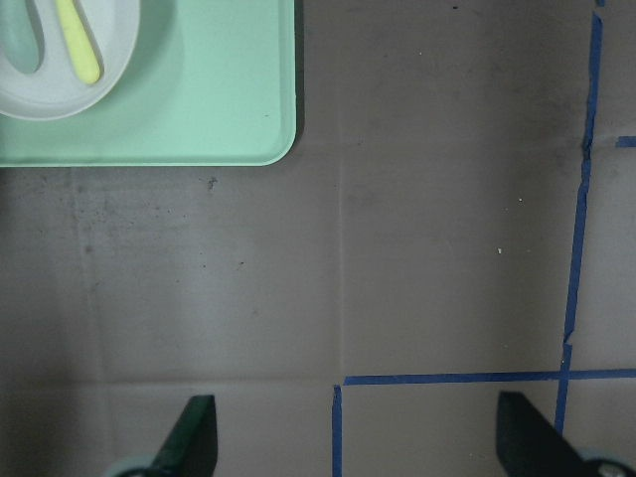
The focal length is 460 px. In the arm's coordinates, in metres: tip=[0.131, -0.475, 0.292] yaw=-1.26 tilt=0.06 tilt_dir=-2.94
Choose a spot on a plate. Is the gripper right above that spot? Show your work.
Plate: pixel (52, 93)
Spot straight below the gripper: (335, 253)
Error right in the image ~ -0.255 m
Error up in the image ~ 0.155 m
Image right, in the arm's axes = (cos(yaw), sin(yaw)) = (cos(-1.26), sin(-1.26)) = (0.306, -0.952)
Image up, in the arm's axes = (-sin(yaw), cos(yaw)) = (0.952, 0.306)
Move = error right * image right + error up * image up = -0.255 * (0.306, -0.952) + 0.155 * (0.952, 0.306) = (0.070, 0.290) m
Goal = tip + move = (0.131, -0.475) + (0.070, 0.290) = (0.201, -0.185) m
Distance to move = sqrt(0.070**2 + 0.290**2) = 0.298 m
Lined up (within 0.02 m)? 0.298 >= 0.02, so no
